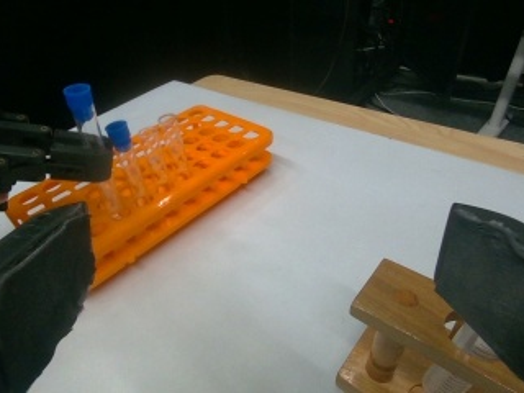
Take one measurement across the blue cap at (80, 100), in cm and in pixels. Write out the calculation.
Real size ≈ 2.4 cm
Opposite edges: (74, 83), (87, 120)
Size in the image = √((87 − 74)² + (120 − 83)²) = 39 px
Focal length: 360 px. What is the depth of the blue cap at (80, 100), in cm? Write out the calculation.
Depth = focal length × real size / size in the image = 360 × 2.4 / 39 = 22.2 cm
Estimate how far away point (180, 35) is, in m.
1.466
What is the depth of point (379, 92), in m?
1.865
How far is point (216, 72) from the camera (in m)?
1.657
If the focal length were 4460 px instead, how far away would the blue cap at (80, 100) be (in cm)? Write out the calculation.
Depth = focal length × real size / size in the image = 4460 × 2.4 / 39 = 274.5 cm
